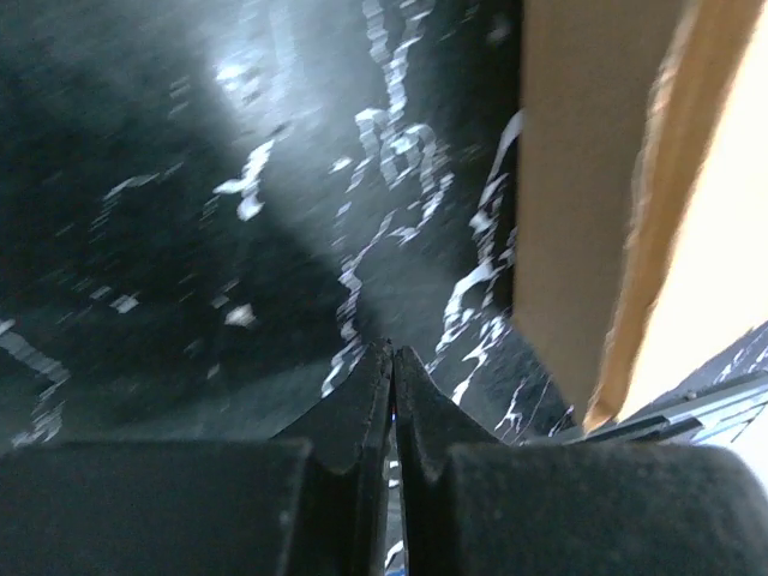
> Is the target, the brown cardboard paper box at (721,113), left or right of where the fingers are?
Right.
